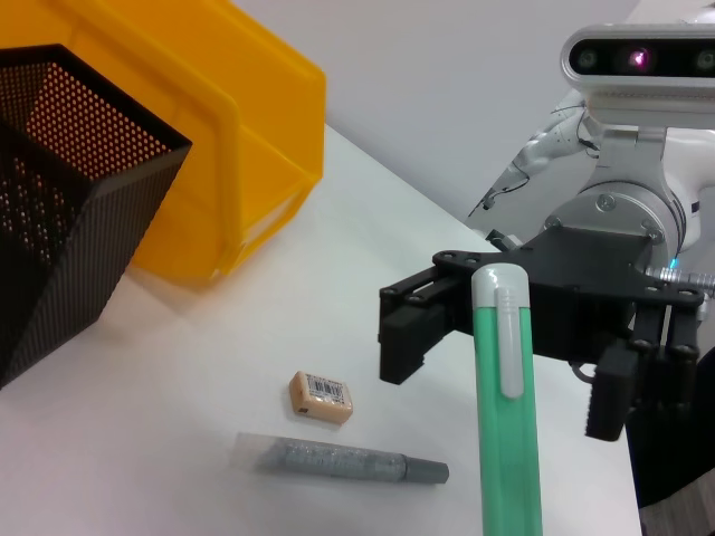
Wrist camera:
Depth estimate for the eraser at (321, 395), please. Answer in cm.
36.7cm

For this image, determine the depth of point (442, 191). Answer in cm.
77.7cm

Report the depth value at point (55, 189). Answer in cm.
23.0cm

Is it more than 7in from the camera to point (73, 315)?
Yes

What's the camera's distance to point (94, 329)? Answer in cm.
33.2cm

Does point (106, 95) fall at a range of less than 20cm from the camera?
No

